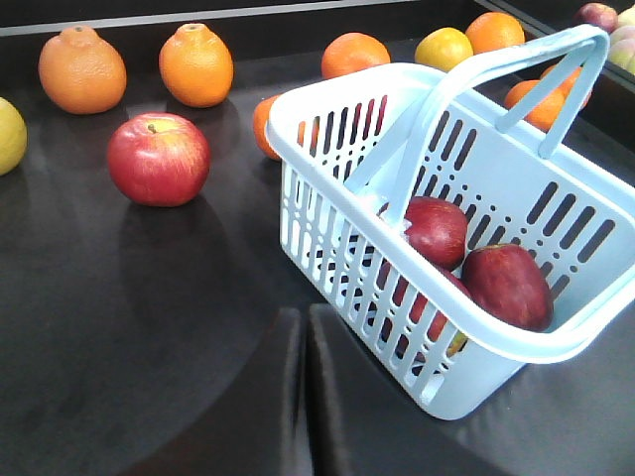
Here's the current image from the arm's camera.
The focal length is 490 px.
1. Depth of the dark tabletop at (148, 326) from the viewer?
0.404 meters
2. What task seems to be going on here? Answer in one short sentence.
The robot seems to be sorting fruit, perhaps putting the red ones in the basket.
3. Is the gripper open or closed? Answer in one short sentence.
The gripper looks closed, with its dark fingers meeting at the bottom of the view.
4. In this picture, how far from the camera is the spot at pixel (405, 174)?
0.282 meters
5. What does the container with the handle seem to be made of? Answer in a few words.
Light-coloured plastic.
